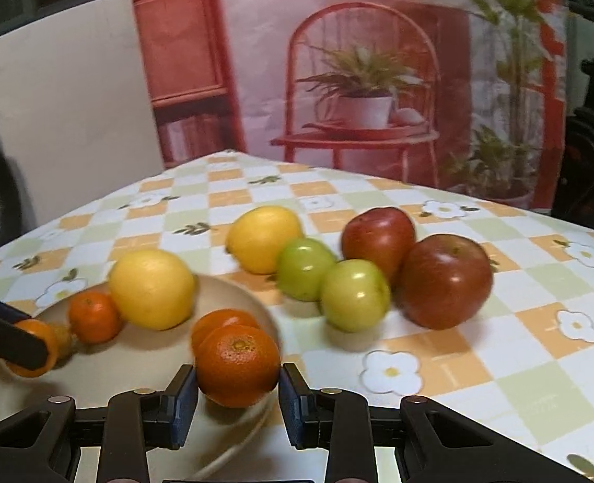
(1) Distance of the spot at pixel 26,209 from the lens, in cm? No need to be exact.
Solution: 119 cm
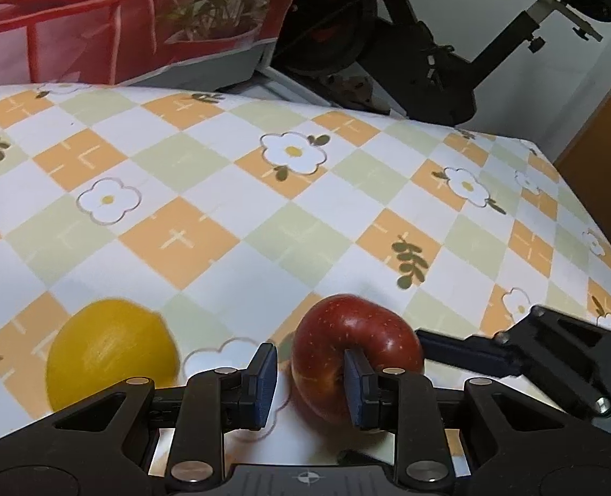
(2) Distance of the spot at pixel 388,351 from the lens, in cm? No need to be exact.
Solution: 15 cm
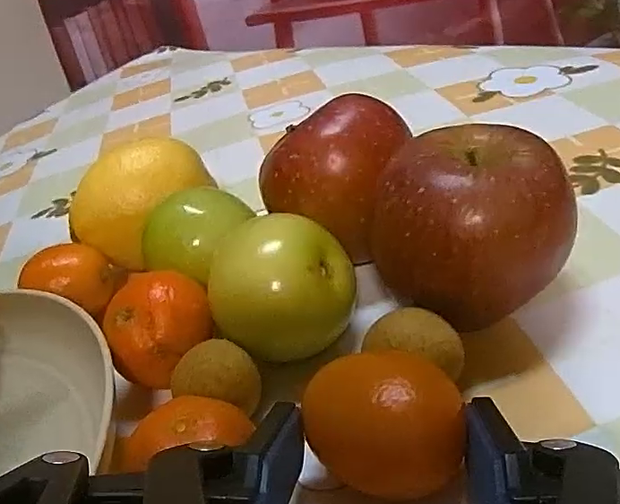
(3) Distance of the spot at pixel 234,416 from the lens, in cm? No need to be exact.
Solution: 17 cm
